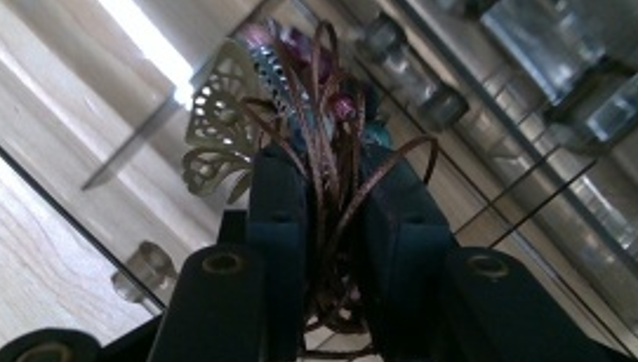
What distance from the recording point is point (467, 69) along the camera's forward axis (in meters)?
0.159

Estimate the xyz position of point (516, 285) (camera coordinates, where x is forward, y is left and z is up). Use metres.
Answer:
(0.070, -0.026, -0.014)

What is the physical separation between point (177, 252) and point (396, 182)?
9.2cm

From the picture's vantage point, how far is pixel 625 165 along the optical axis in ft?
0.552

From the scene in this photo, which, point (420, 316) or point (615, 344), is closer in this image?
point (420, 316)

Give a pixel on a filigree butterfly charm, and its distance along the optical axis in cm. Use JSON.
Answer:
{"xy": [220, 125], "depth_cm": 15.2}

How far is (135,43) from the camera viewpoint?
150mm

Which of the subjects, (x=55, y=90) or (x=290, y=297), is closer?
(x=290, y=297)

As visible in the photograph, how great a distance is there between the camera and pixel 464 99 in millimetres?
160

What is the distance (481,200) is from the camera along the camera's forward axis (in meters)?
0.165

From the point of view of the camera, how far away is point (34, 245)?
154 millimetres

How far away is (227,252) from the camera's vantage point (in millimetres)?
74

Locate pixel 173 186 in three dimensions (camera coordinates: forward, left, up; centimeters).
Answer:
(15.6, 4.5, -0.2)

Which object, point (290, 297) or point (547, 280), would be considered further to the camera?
point (547, 280)

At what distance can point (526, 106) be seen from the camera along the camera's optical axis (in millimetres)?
162

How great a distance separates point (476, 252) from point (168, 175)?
0.106m

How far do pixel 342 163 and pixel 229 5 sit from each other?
0.079 meters

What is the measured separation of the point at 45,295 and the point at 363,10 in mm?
133
